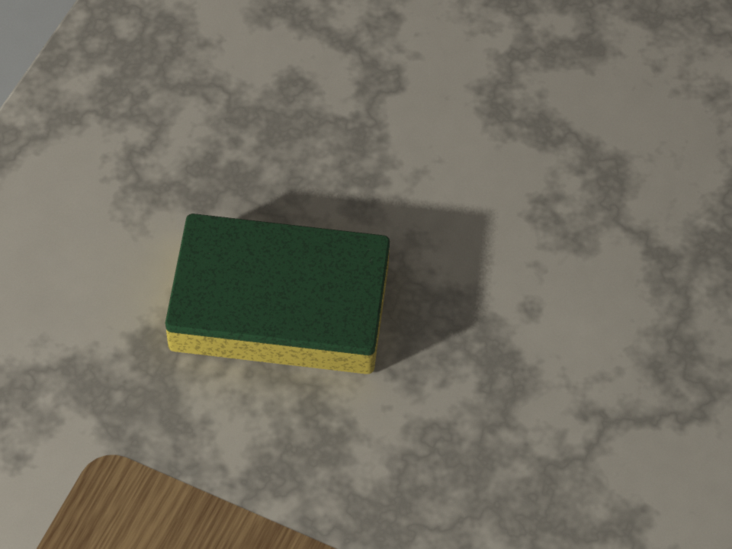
**In this image, is the sponge seen at (278, 293) over 40 centimeters away from the camera?**
Yes

**Estimate, in the real 3D scene, the distance from the spot at pixel (229, 294) to the spot at pixel (508, 451). In centimetres, please. Just the number.**
15.1

**i need the depth for the spot at pixel (268, 312)
In centimetres, please. Just the number.**
95.6

